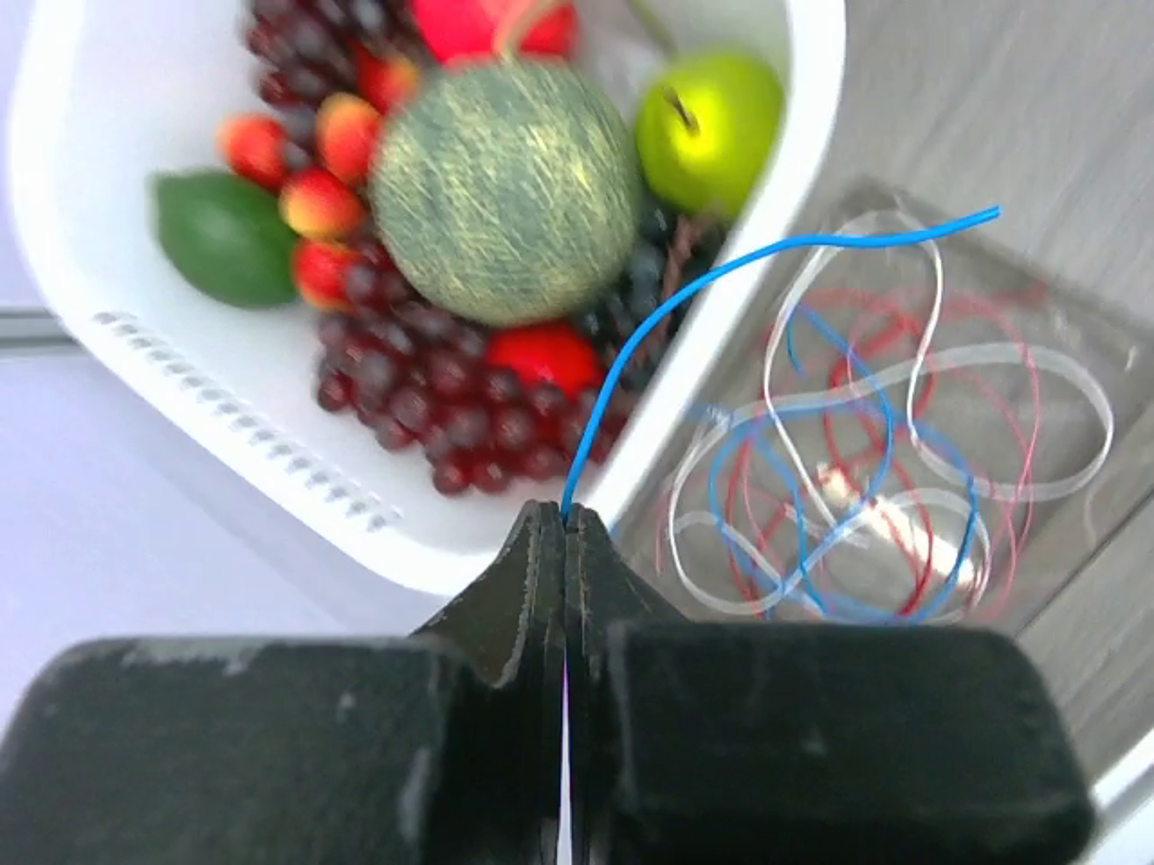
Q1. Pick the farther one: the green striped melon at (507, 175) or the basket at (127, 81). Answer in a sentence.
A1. Between the basket at (127, 81) and the green striped melon at (507, 175), the one that lies farther from the camera is the basket.

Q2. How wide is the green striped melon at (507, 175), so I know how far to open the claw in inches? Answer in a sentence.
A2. Width-wise, the green striped melon at (507, 175) comes in at 4.5 inches.

